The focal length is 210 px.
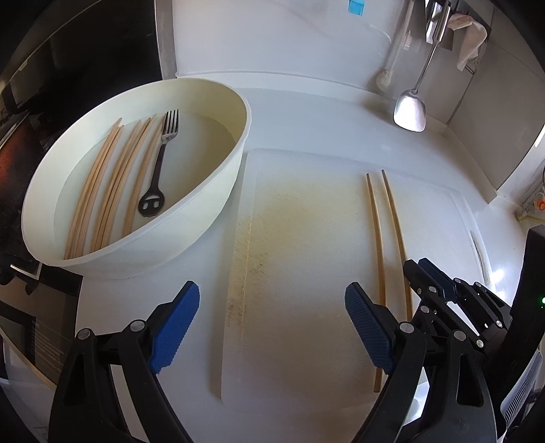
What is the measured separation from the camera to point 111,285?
15.1 cm

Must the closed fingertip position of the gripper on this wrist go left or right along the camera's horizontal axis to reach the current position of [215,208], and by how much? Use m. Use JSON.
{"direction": "left", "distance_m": 0.046}

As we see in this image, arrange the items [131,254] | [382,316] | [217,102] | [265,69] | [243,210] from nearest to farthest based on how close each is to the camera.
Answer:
[382,316], [131,254], [243,210], [217,102], [265,69]

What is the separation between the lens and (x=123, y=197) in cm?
17.6

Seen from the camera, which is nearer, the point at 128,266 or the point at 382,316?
the point at 382,316

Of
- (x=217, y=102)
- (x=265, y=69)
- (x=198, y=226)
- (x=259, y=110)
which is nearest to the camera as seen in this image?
(x=198, y=226)

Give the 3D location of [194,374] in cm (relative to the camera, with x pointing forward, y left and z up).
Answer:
(12.5, 6.1, -11.4)

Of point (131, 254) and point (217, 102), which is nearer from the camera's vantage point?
point (131, 254)

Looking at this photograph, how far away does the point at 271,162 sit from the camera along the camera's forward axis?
23.6 cm

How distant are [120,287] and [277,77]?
0.453 meters

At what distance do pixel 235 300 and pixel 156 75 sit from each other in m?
0.405

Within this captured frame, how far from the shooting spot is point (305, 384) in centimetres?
12.3

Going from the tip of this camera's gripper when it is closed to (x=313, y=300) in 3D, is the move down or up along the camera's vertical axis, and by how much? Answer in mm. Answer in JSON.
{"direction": "down", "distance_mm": 24}

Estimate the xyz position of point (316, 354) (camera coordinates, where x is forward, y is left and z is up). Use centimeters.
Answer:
(13.6, -3.3, -9.7)

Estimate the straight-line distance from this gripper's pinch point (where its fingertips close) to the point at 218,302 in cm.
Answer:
5.7

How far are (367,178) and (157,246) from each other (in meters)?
0.237

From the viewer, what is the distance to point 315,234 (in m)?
0.190

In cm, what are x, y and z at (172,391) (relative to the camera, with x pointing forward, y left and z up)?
(11.4, 8.0, -13.0)

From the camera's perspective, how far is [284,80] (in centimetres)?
36.6

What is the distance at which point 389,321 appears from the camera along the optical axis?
7.2 cm

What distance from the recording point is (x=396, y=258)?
0.184 meters

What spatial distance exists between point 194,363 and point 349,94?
535 mm

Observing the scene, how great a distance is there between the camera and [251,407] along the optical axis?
112mm

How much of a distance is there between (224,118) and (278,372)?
0.279 meters

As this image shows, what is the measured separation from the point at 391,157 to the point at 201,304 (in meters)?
0.337

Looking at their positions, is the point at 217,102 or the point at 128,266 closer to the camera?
the point at 128,266

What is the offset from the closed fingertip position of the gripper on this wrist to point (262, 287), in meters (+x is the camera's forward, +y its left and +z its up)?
(0.031, 0.009, -0.013)
